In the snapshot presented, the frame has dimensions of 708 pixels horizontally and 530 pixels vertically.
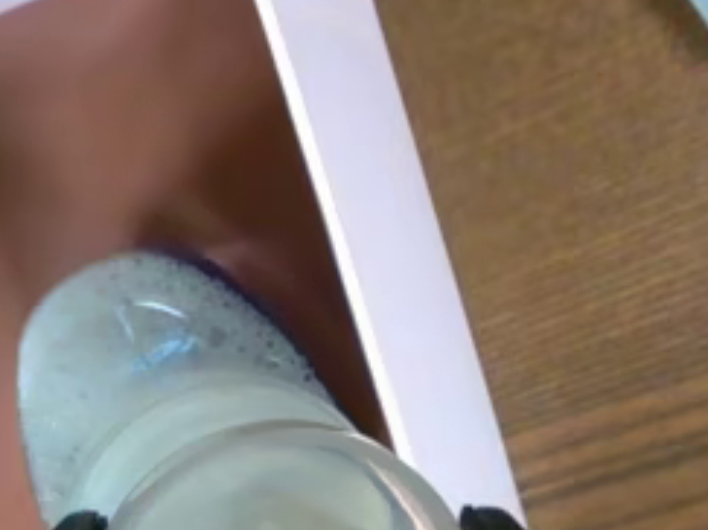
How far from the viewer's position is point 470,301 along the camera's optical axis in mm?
227

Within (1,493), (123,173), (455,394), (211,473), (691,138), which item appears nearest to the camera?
(211,473)

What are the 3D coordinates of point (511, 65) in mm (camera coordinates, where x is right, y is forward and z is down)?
(36, 217, -46)

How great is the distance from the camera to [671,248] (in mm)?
214

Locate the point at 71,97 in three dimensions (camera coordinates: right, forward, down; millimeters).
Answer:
(-74, 242, -44)

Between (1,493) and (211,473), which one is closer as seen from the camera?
(211,473)

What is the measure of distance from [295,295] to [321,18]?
0.089m

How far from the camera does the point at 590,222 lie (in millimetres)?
218

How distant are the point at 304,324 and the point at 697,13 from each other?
0.114 metres

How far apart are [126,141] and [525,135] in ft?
0.330

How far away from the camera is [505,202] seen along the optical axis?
0.222 metres

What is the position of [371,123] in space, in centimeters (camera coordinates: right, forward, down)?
(0.3, 17.9, -2.7)

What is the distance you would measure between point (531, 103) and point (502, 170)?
0.054 ft

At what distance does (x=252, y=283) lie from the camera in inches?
9.36

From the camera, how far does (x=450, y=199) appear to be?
0.225 meters

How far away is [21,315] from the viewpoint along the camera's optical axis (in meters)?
0.255

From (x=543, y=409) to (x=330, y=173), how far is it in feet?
0.365

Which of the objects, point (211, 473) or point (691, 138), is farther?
point (691, 138)

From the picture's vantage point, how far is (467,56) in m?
0.219

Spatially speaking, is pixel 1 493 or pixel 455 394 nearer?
pixel 455 394

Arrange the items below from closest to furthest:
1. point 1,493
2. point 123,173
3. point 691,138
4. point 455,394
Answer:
point 455,394 < point 691,138 < point 123,173 < point 1,493

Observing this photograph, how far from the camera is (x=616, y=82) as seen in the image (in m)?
0.212
